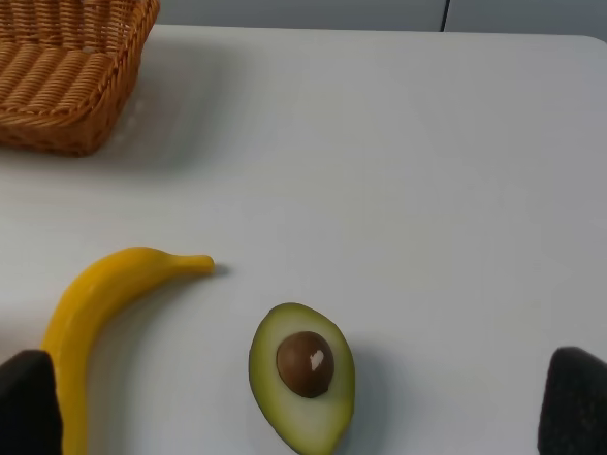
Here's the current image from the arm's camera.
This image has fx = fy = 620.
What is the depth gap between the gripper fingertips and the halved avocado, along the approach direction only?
7.5 inches.
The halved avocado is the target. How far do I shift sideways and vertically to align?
Right 0.5 inches / down 5.8 inches.
